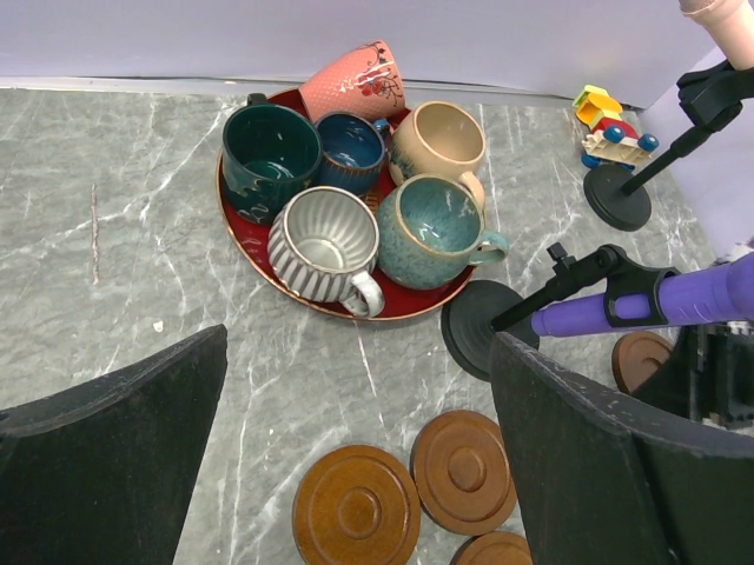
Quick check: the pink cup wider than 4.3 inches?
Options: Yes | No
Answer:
No
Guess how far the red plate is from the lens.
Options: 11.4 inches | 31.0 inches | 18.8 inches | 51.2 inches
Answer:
18.8 inches
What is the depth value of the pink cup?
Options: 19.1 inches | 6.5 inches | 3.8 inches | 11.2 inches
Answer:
19.1 inches
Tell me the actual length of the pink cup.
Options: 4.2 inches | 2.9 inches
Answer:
4.2 inches
